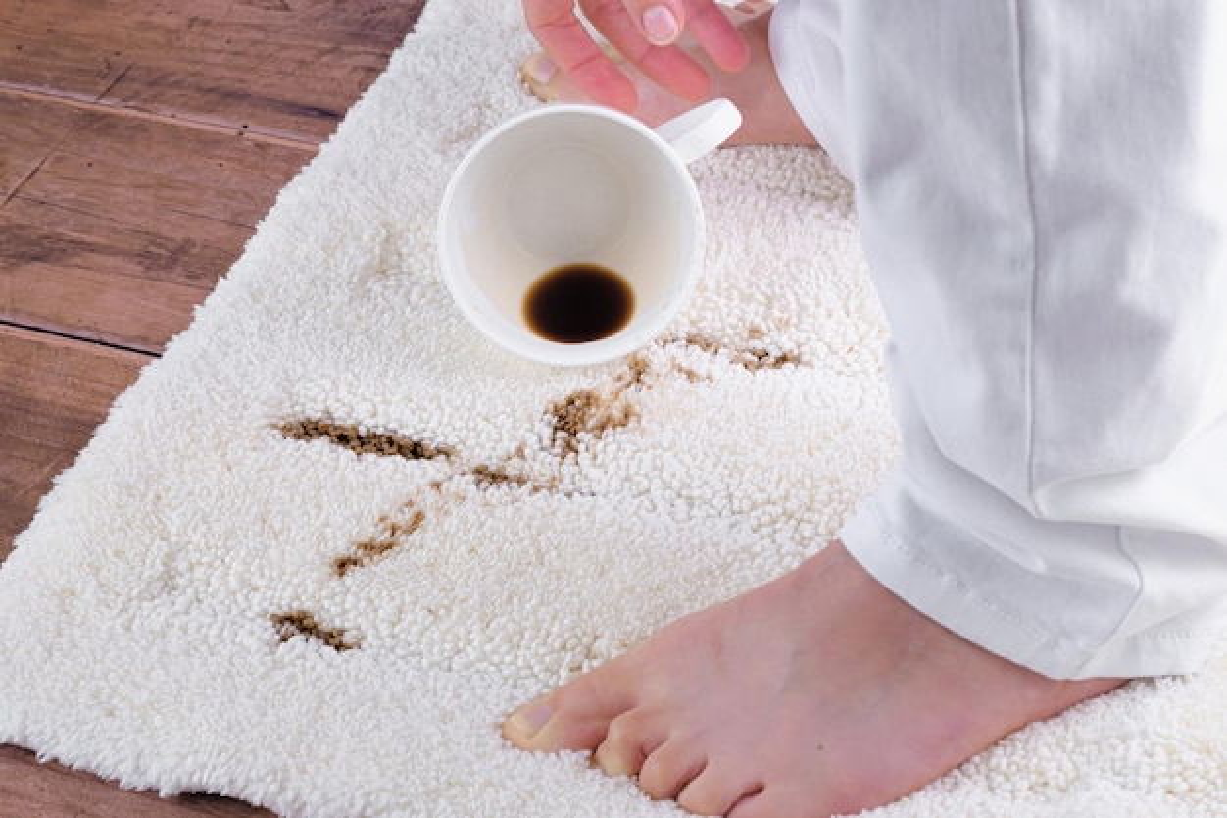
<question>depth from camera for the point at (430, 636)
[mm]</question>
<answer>689 millimeters</answer>
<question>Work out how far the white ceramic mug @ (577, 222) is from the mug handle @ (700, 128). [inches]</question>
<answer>2.6 inches</answer>
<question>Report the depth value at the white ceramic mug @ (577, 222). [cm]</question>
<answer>75.5 centimeters</answer>
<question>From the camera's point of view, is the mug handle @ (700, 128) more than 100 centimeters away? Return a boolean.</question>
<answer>False</answer>
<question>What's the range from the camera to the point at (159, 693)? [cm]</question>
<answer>67.7 centimeters</answer>
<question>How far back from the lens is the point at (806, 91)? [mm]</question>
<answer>764 millimeters</answer>
